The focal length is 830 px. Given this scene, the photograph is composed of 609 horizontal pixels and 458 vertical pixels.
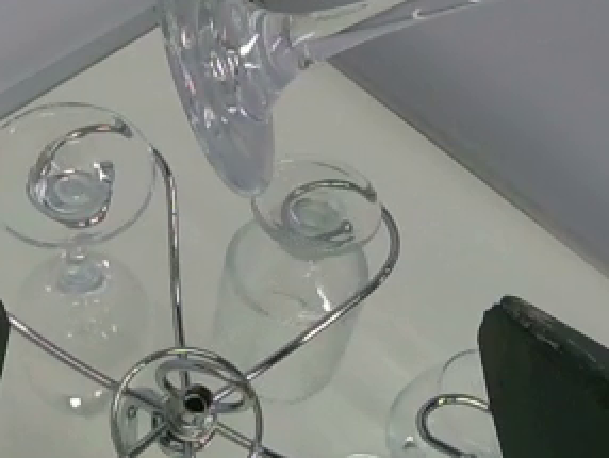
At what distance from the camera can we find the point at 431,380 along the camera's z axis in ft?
2.350

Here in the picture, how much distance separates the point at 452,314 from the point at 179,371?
50.4 centimetres

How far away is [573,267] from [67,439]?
515 millimetres

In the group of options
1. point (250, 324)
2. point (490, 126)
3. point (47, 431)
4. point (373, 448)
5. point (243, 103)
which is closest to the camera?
point (243, 103)

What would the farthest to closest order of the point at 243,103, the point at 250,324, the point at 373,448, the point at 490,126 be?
the point at 490,126
the point at 373,448
the point at 250,324
the point at 243,103

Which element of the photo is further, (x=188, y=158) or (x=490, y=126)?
(x=490, y=126)

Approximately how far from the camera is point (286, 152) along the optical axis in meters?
0.820

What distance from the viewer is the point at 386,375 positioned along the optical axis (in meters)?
0.711

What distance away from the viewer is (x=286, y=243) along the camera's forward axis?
355mm

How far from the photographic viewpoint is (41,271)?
0.670 metres

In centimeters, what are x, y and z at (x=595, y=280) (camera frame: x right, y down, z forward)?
(28.3, 5.0, 84.1)

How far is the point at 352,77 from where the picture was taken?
3.012ft

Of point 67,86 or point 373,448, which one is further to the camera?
point 67,86

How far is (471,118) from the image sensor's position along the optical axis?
0.923m

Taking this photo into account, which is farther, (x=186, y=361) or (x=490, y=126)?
(x=490, y=126)

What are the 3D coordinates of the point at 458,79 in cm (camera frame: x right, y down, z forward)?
(16.3, -16.0, 90.3)

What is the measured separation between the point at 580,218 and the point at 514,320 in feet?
2.697

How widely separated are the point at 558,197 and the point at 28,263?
21.87 inches

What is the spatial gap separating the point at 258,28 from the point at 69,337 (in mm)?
506

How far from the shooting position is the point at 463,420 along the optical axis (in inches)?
27.43

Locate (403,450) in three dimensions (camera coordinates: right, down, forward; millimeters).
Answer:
(77, 174, 668)

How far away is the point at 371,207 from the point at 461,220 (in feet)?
1.601

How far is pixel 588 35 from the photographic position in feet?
2.590
